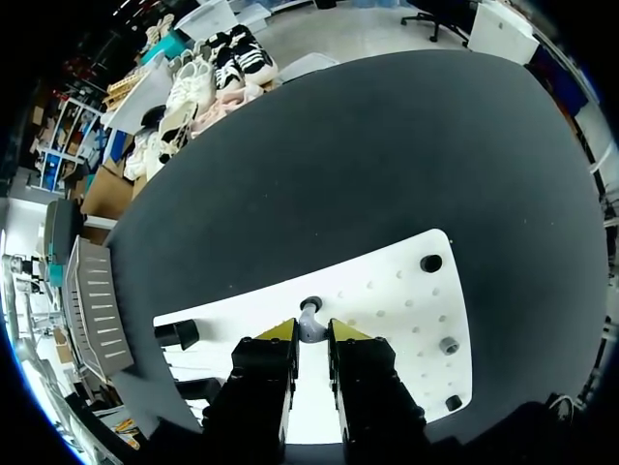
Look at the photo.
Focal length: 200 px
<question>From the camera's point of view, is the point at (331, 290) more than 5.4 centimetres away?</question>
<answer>Yep</answer>
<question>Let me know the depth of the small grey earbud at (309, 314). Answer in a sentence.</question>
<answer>The range from the camera to the small grey earbud at (309, 314) is 10.5 centimetres.</answer>
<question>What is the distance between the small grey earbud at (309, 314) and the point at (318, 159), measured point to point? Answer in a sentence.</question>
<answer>The distance from the small grey earbud at (309, 314) to the point at (318, 159) is 11.1 centimetres.</answer>
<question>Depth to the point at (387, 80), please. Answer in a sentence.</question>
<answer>The distance from the camera to the point at (387, 80) comes out to 13.9 centimetres.</answer>
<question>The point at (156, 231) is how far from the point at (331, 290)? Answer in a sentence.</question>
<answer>The distance from the point at (331, 290) to the point at (156, 231) is 21.2 centimetres.</answer>
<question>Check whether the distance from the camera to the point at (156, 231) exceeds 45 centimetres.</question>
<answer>Nope</answer>
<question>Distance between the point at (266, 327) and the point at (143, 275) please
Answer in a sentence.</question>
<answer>Going straight from the point at (266, 327) to the point at (143, 275) covers 19.4 centimetres.</answer>
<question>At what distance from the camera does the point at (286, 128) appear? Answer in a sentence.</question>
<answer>Relative to the camera, the point at (286, 128) sits at a depth of 15.7 centimetres.</answer>
